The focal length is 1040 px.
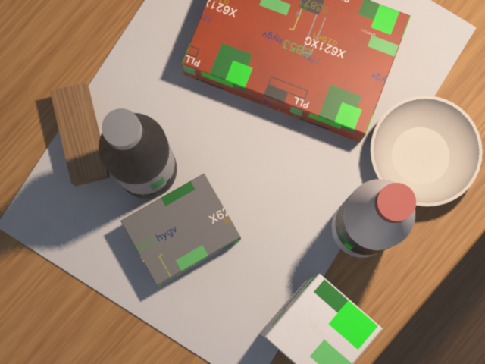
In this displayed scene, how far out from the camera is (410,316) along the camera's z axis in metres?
1.022

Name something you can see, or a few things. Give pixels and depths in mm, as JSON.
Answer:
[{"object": "bottle", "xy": [137, 153], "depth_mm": 853}, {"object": "block", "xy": [79, 133], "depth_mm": 1015}]

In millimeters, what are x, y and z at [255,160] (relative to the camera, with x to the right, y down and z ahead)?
(13, -22, 1039)

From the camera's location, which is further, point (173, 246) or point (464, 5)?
point (464, 5)

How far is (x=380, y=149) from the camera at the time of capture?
3.363ft

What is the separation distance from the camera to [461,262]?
1.901 meters

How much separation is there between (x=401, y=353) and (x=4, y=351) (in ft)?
3.342

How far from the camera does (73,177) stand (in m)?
1.010

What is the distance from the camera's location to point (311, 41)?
1004 mm

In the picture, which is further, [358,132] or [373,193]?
[358,132]

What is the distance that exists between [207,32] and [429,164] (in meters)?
0.256

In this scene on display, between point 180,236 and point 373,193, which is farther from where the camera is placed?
point 180,236

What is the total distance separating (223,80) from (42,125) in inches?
7.60

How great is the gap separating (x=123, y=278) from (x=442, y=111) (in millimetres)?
355

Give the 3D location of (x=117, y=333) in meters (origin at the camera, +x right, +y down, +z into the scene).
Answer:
(-0.122, 0.148, 1.019)

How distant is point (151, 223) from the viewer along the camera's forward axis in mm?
995

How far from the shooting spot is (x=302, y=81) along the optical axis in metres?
0.999

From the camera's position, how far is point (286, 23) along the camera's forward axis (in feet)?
3.300
